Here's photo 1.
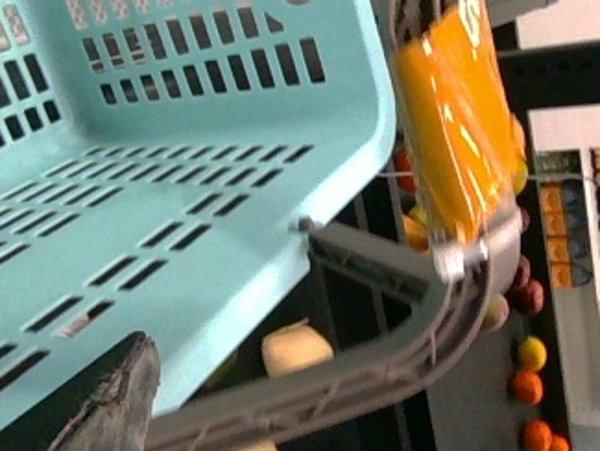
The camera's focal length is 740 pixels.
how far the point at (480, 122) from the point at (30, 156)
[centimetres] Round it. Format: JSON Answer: {"value_cm": 32}
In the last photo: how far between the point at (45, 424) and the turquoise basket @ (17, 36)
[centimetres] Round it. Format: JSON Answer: {"value_cm": 38}
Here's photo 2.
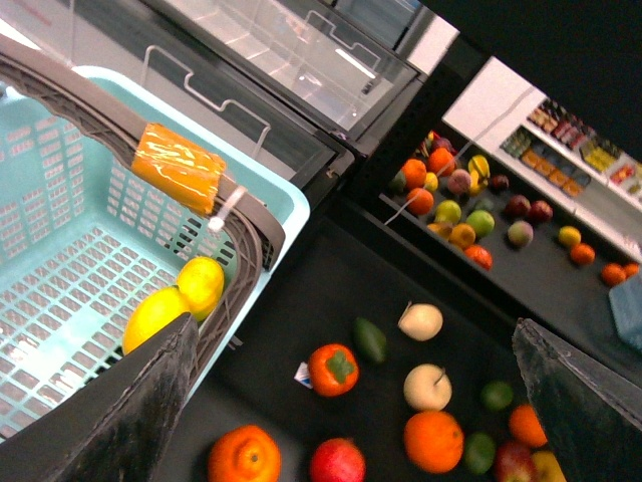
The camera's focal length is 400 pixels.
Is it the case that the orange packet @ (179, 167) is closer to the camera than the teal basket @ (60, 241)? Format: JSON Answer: {"value": true}
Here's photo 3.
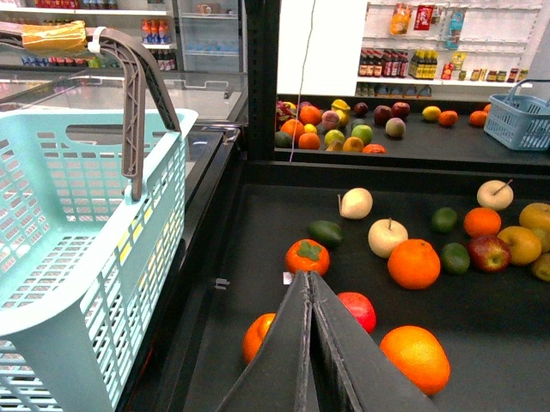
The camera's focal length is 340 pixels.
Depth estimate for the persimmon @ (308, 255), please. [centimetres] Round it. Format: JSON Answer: {"value_cm": 66}
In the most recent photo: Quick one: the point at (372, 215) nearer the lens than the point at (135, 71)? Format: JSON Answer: {"value": false}
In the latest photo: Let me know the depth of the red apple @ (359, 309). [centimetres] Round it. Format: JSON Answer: {"value_cm": 54}
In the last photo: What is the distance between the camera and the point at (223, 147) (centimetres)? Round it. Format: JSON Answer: {"value_cm": 87}
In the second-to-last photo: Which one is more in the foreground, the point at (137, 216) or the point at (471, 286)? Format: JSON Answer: {"value": "point at (137, 216)"}
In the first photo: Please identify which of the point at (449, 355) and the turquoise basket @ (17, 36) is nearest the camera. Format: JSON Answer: {"value": "point at (449, 355)"}
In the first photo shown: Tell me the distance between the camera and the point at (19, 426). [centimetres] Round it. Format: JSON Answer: {"value_cm": 8}
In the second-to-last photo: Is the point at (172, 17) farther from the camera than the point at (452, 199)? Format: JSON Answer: {"value": false}
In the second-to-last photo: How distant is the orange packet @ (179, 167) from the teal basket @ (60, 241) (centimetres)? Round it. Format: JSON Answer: {"value_cm": 35}
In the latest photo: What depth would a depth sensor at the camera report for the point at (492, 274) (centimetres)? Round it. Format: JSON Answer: {"value_cm": 71}
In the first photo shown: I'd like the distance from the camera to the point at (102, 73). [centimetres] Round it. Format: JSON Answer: {"value_cm": 43}
